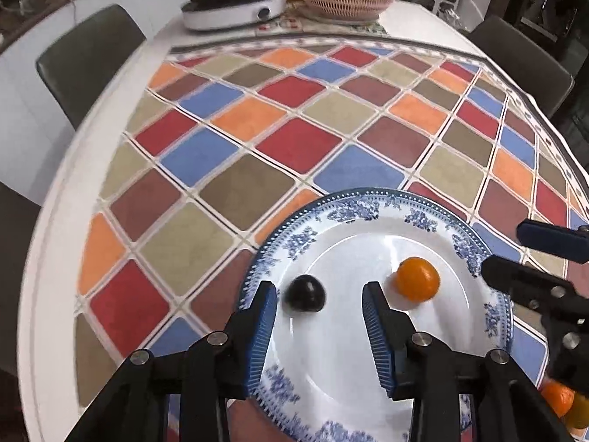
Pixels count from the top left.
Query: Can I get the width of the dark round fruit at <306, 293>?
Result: 1.1 inches
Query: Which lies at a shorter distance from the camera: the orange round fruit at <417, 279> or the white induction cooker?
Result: The orange round fruit
